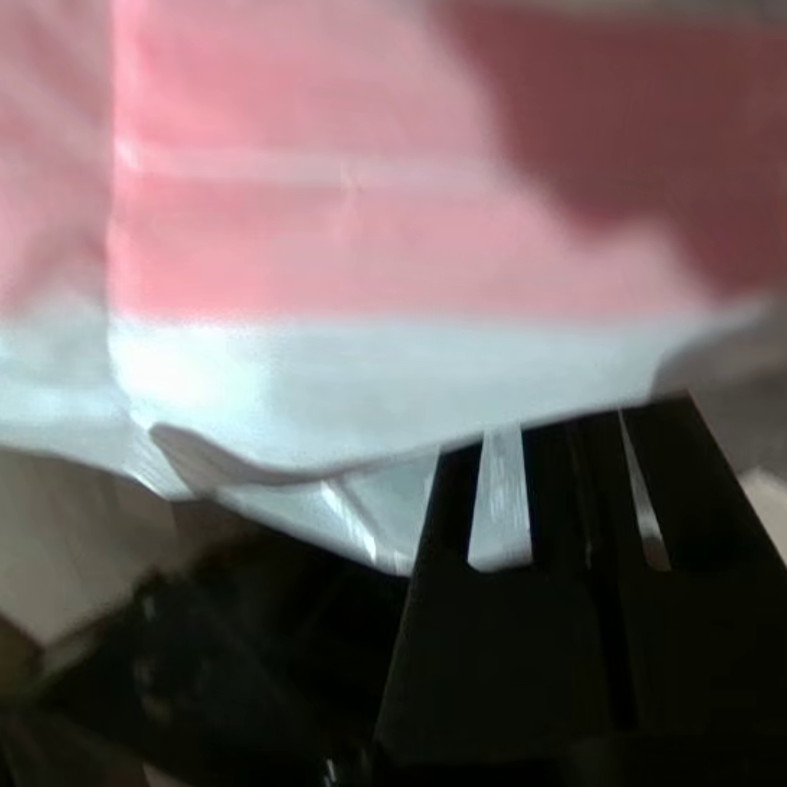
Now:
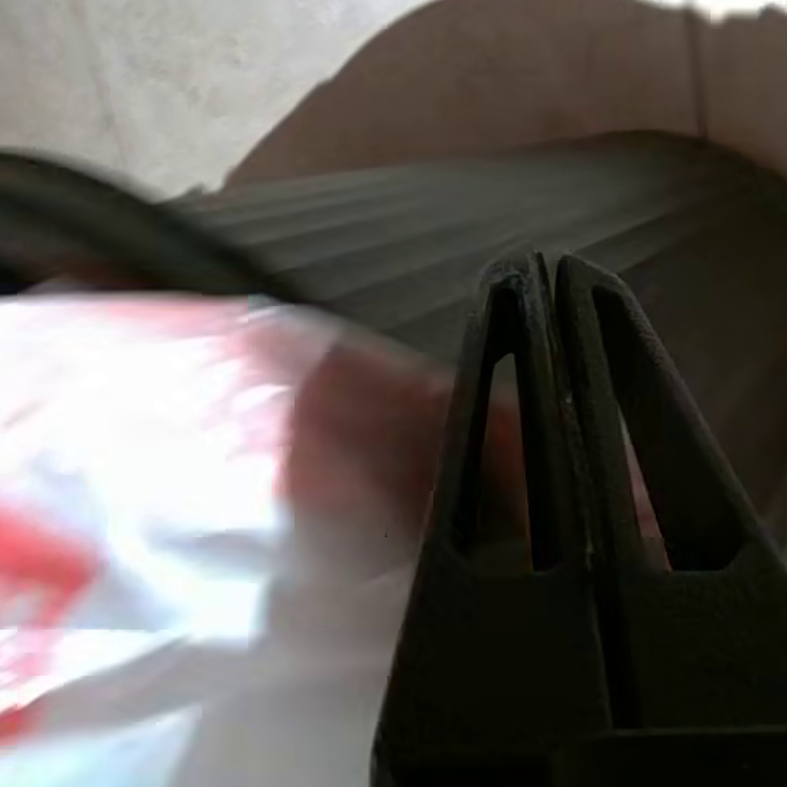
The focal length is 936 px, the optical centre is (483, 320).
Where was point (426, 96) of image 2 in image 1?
out of view
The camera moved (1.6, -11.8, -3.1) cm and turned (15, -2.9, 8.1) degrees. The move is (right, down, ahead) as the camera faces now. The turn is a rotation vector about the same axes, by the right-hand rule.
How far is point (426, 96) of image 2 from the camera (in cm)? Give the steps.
Match in image 1: out of view, so can't triangulate
Depth ≈ 39.0 cm
